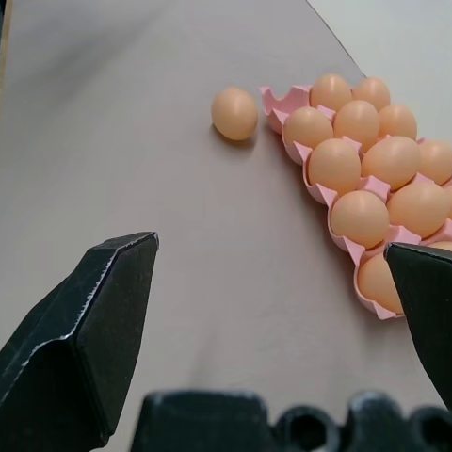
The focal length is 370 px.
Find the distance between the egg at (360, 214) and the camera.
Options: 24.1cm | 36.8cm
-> 24.1cm
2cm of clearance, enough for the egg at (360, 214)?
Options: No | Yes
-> No
